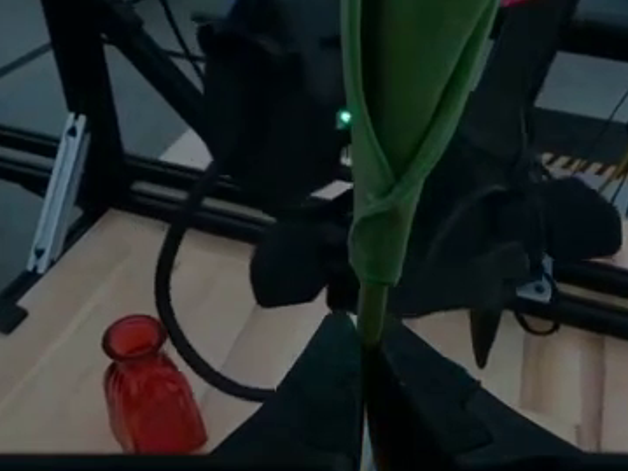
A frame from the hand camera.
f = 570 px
<question>Which is closer: pixel <175, 91>, the raised flower at <410, 83>?</question>
<answer>The raised flower at <410, 83>.</answer>
<question>depth of pixel <21, 401></question>
<answer>Around 41.5 centimetres.</answer>
<question>I'd like the distance from the camera to pixel <300, 35>.</question>
<answer>Around 20.0 centimetres.</answer>
<question>What is the range offset of pixel <9, 300> behind pixel <205, 438>?</question>
<answer>Around 8.9 centimetres.</answer>
<question>How much is the distance from pixel <9, 300> to the raised flower at <410, 83>?</question>
<answer>Around 49.8 centimetres.</answer>
<question>Do you think pixel <613, 298> or pixel <600, 30> is closer to the camera?</question>
<answer>Pixel <613, 298>.</answer>
<question>how far is pixel <613, 298> from pixel <175, 91> in real life</question>
<answer>Around 42.8 centimetres.</answer>
